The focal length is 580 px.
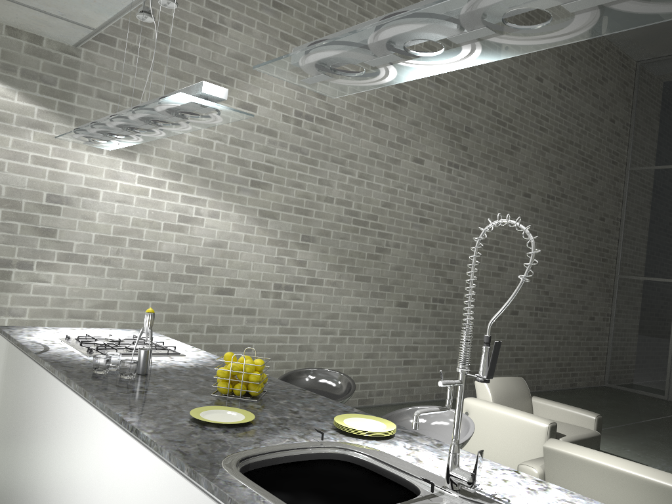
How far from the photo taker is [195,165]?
17.0 feet

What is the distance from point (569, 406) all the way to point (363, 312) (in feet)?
7.71

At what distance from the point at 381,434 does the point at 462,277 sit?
6.01 m

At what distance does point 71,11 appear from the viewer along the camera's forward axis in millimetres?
3804

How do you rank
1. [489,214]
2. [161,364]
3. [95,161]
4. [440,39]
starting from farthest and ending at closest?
[489,214] → [95,161] → [161,364] → [440,39]

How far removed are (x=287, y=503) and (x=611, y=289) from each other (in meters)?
10.5

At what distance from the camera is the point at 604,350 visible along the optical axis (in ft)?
34.5

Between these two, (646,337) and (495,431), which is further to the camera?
(646,337)

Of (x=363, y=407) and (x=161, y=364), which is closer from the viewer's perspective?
(x=161, y=364)

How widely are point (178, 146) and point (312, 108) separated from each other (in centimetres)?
156

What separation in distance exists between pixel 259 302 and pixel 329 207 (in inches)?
50.5

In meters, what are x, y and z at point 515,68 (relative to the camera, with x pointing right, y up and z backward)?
(2.55, 2.60, -8.26)

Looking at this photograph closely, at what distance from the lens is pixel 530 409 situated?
5452mm

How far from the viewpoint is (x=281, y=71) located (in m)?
1.57

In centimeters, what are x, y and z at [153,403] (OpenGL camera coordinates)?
(-64, -53, -205)

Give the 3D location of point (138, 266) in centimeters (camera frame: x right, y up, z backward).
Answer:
(-165, -12, -488)

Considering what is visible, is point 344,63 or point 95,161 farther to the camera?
point 95,161

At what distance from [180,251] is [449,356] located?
406cm

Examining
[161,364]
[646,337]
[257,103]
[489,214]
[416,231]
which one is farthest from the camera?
[646,337]

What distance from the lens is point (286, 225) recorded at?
584 cm

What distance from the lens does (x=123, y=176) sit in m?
4.76

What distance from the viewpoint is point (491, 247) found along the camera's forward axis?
811 centimetres

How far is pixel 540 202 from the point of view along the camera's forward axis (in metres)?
8.88
